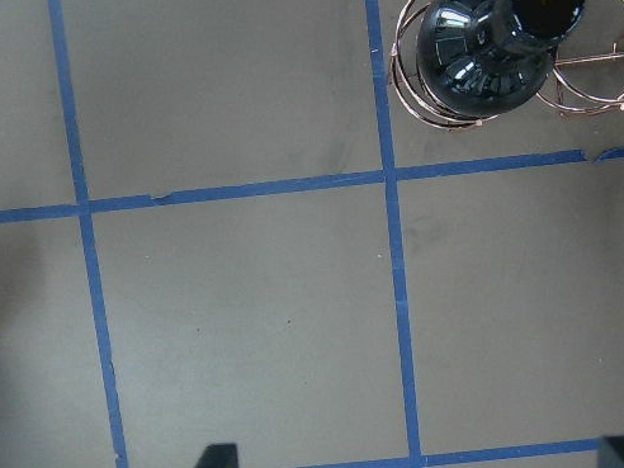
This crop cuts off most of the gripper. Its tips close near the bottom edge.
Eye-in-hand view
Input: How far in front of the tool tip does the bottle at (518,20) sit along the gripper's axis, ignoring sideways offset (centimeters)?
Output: 6.1 centimeters
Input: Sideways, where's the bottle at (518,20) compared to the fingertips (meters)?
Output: Right: 0.040 meters
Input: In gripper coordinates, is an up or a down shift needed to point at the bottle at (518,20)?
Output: Up
